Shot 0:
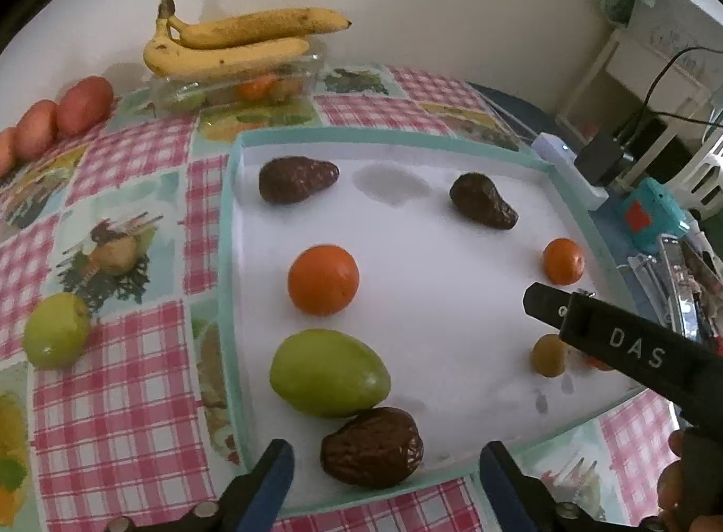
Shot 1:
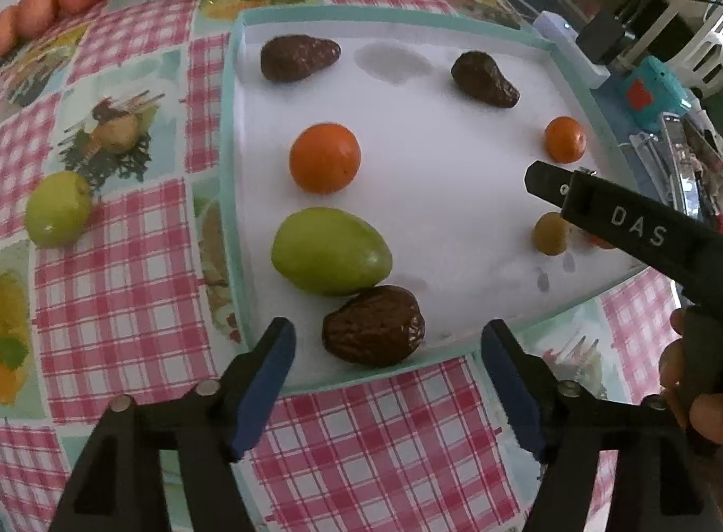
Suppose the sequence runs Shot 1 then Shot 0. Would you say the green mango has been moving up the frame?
No

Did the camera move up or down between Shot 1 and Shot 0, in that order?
Up

